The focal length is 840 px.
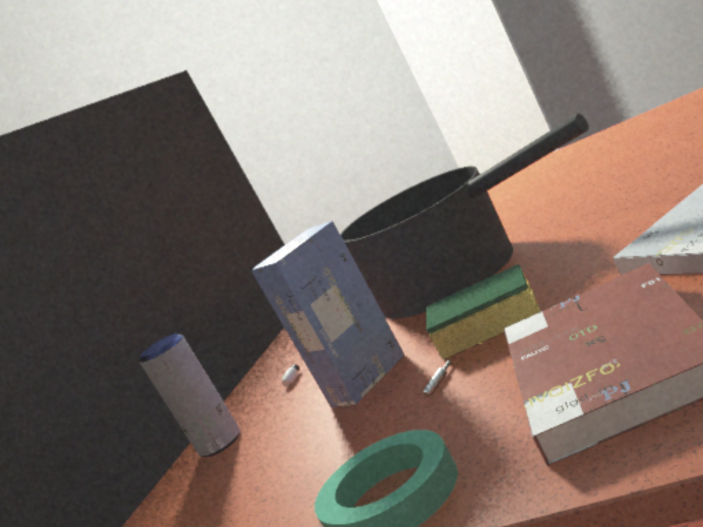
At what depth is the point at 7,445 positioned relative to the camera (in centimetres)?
98.5

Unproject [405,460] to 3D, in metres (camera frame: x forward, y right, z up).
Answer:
(0.672, 0.043, -0.159)

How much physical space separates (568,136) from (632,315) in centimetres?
29.4

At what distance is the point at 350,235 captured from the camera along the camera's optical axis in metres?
1.122

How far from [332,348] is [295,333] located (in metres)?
0.042

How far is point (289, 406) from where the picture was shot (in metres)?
0.951

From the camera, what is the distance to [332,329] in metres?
0.853

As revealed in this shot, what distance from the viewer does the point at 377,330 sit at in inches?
35.25

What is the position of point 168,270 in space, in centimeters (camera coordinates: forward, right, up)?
(136.0, -29.3, -1.1)

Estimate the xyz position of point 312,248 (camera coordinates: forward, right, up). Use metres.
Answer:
(0.856, -0.039, 0.015)

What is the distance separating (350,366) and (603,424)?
34.2 cm

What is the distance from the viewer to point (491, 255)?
3.330 ft

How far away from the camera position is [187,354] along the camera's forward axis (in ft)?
2.998

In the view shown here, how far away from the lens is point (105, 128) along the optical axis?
135.5 centimetres

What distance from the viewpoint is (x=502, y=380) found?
0.736m
